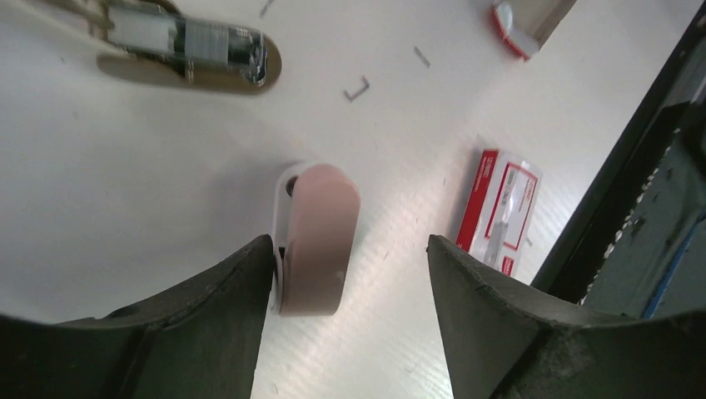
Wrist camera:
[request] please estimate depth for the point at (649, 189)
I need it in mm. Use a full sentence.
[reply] Seen from the camera, the point at (649, 189) lies at a depth of 257 mm.
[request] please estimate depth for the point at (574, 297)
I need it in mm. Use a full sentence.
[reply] Seen from the camera, the point at (574, 297) lies at a depth of 235 mm.
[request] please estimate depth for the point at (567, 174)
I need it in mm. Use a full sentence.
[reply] Seen from the camera, the point at (567, 174) lies at a depth of 230 mm.
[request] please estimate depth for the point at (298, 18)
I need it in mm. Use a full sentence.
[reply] Seen from the camera, the point at (298, 18) lies at a depth of 166 mm.
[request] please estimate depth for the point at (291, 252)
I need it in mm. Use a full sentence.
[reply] Seen from the camera, the point at (291, 252) lies at a depth of 129 mm.
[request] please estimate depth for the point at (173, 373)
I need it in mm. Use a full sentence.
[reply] Seen from the camera, the point at (173, 373) lies at a depth of 67 mm.
